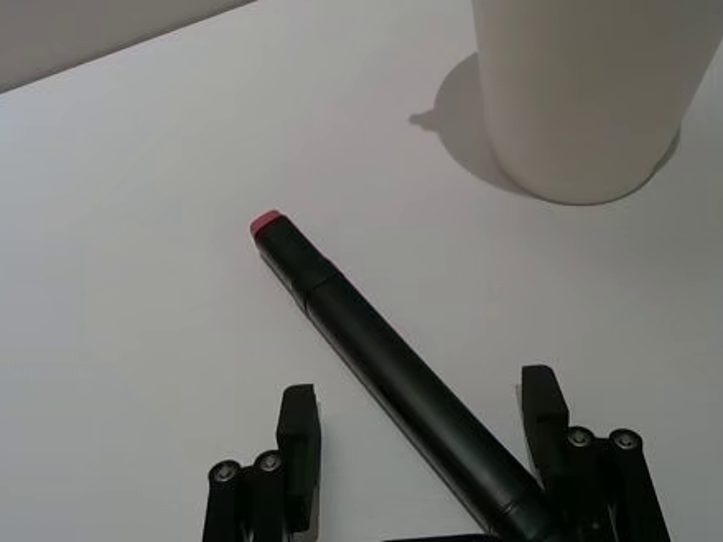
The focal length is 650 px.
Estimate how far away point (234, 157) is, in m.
0.251
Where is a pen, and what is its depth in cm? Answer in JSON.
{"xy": [496, 488], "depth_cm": 15.5}
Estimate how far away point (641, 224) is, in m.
0.215
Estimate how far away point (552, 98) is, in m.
0.191
